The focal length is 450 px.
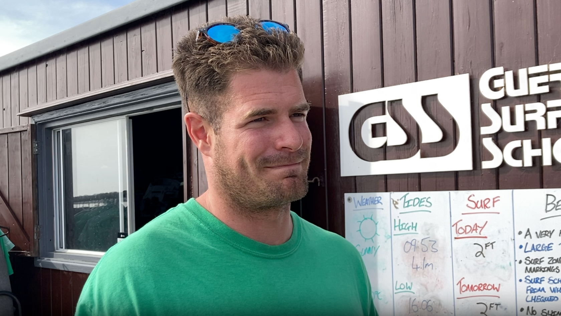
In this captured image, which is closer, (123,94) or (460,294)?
(460,294)

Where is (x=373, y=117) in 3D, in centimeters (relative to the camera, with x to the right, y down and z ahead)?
(52, -23, 253)

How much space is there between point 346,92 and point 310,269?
1.66m

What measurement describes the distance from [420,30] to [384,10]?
0.85 feet

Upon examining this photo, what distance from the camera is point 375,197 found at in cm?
254

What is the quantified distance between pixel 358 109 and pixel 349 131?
14 cm

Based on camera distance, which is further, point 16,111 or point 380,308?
point 16,111

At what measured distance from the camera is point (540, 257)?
2.03 m

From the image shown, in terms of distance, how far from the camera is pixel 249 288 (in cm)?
106

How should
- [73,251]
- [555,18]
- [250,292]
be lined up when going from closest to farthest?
[250,292]
[555,18]
[73,251]

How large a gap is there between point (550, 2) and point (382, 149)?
103cm

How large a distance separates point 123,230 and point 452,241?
2.87m

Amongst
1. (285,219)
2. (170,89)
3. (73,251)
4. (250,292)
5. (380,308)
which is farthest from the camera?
(73,251)

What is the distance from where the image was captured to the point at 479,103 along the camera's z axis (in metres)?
2.19

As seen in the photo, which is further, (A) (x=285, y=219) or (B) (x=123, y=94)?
(B) (x=123, y=94)

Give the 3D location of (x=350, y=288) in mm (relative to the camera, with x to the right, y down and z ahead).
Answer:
(194, 360, 1246)

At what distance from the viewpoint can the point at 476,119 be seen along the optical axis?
220cm

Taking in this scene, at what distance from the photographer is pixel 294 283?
1123 millimetres

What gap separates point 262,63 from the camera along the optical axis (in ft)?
3.93

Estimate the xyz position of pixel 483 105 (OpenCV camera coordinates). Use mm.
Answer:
(973, -251, 2160)

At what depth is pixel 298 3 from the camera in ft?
9.45

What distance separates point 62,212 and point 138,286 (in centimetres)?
405

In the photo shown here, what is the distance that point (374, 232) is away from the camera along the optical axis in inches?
99.7
